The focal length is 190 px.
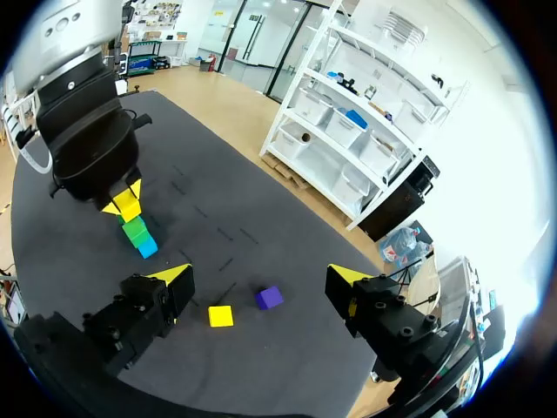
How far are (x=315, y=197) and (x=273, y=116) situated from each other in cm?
149.2

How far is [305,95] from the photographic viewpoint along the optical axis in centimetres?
122.3

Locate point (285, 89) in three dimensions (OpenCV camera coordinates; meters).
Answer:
(0.329, -2.023, 2.820)

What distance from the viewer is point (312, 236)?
407 mm

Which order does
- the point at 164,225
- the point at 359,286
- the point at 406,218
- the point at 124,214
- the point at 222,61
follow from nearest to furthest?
the point at 359,286 < the point at 124,214 < the point at 164,225 < the point at 406,218 < the point at 222,61

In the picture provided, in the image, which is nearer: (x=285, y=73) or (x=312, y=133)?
(x=312, y=133)

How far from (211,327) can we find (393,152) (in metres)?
1.487

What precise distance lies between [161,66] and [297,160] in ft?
10.413

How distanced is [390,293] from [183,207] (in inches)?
13.76

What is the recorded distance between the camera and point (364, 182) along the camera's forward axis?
1460 mm

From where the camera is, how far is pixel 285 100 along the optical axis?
1.331 meters

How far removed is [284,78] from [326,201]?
7.901 ft

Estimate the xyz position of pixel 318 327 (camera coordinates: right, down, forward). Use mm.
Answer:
(97, 231, 274)

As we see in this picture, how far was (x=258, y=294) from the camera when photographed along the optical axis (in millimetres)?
265

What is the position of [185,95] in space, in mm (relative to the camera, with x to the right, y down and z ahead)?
(-1103, -1472, 2032)

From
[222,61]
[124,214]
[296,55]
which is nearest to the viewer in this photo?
[124,214]

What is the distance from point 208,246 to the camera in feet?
1.002

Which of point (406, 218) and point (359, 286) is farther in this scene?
point (406, 218)

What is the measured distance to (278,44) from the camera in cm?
229.7

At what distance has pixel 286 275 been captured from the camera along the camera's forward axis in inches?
12.80

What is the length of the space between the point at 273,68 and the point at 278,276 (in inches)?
134.30

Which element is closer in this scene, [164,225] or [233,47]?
[164,225]

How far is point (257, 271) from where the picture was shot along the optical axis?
0.311 m
